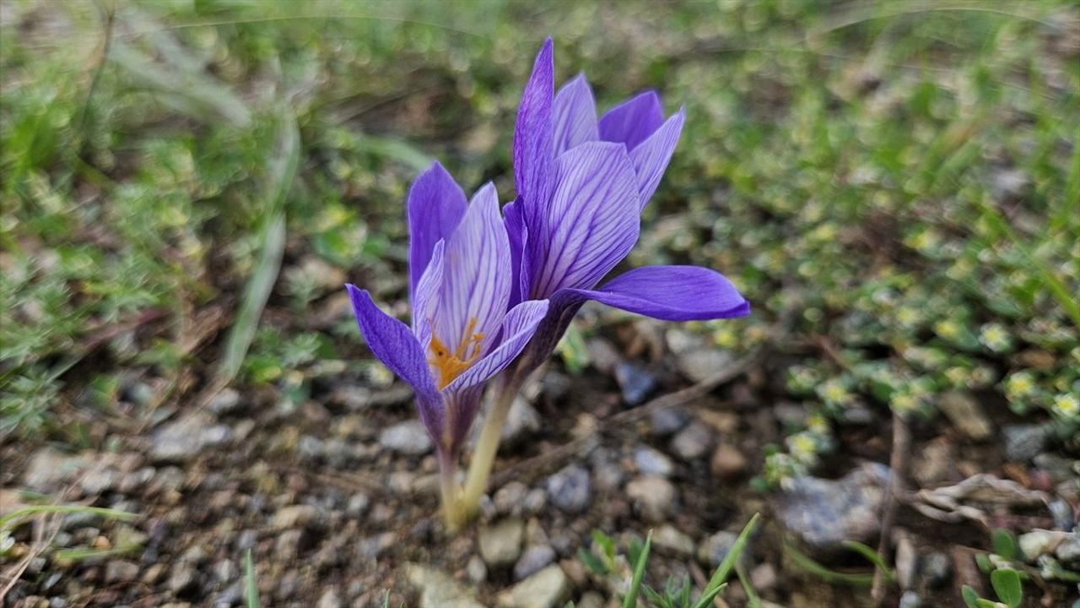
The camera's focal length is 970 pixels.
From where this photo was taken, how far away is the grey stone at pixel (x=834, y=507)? About 198 millimetres.
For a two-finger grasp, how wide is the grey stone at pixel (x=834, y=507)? About 15 millimetres.
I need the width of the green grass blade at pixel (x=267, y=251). About 5 millimetres.
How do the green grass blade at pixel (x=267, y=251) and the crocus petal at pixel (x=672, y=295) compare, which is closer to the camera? The crocus petal.
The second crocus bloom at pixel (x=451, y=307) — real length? About 47 millimetres.
